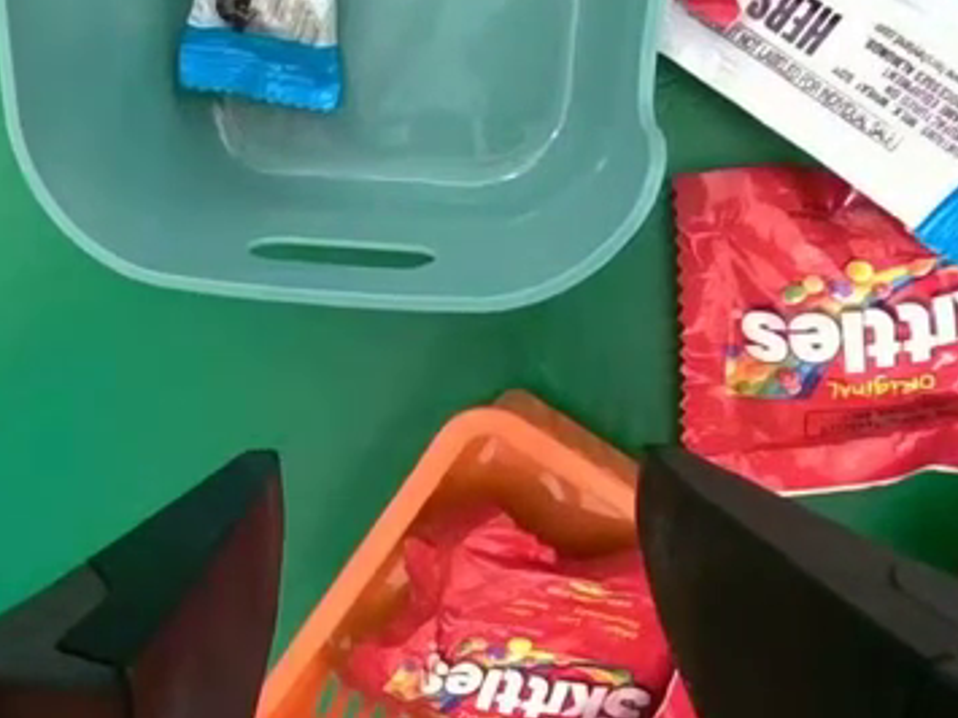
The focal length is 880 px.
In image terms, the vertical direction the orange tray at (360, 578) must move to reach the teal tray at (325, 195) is up.
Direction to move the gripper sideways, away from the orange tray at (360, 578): right.
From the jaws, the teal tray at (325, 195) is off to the left as seen in the photo.
